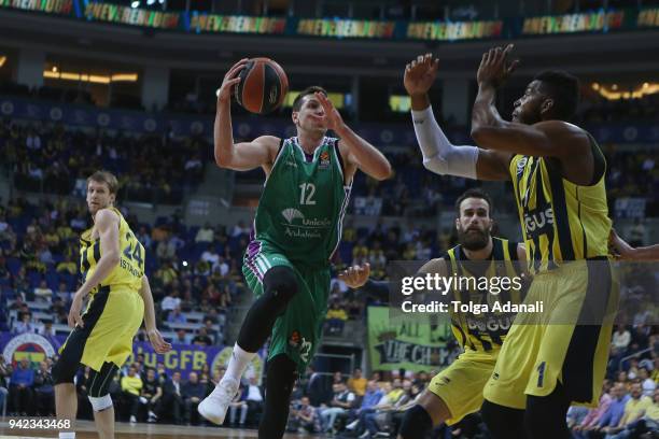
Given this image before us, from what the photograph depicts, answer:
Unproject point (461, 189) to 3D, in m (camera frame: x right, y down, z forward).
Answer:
(4.02, -0.90, 27.75)

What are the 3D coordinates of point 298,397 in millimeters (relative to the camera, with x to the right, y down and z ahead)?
(-554, 3218, 16438)

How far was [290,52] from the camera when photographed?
1192 inches

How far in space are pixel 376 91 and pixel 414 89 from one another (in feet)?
91.8

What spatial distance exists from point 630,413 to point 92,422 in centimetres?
843

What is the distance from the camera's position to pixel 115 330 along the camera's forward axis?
687 centimetres

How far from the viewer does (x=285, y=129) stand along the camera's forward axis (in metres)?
30.0

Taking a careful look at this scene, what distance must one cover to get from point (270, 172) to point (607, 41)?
965 inches

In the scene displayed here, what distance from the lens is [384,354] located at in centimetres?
1756

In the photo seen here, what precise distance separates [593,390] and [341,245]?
2097cm

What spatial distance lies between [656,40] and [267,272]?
991 inches

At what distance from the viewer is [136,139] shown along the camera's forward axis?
96.4 ft

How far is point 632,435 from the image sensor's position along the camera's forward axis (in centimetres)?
1138

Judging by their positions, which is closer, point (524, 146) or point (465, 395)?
point (524, 146)

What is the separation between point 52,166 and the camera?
26922mm

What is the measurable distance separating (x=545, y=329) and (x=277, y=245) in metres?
1.91

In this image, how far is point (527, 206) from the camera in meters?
4.66

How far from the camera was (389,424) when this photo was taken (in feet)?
47.3

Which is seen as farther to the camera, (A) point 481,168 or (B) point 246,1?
(B) point 246,1

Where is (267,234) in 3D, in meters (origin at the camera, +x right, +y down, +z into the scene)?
(-0.39, 0.09, 5.80)

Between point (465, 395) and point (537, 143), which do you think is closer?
point (537, 143)

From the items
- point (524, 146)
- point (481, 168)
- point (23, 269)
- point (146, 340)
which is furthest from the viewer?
point (23, 269)

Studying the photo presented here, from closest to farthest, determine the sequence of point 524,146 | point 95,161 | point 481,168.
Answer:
point 524,146
point 481,168
point 95,161
